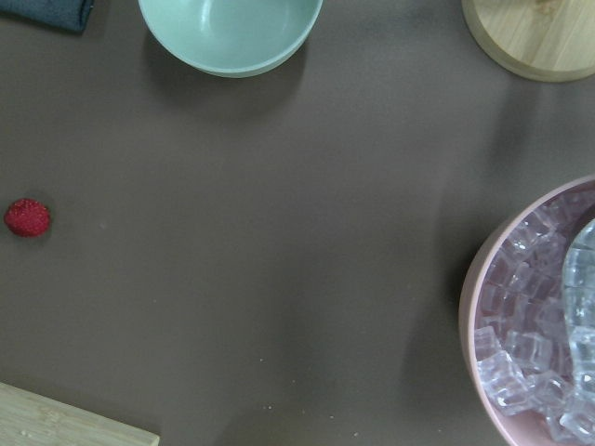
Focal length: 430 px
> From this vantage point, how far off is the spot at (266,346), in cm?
That's 35.3 cm.
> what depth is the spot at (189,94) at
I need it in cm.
It's roughly 35.8 cm from the lens.
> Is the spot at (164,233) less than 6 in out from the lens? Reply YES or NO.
NO
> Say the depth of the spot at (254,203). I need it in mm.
The camera is 355 mm from the spot at (254,203).
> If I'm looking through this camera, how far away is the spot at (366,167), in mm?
Somewhere near 353 mm.
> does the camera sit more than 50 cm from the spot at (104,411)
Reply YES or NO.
NO
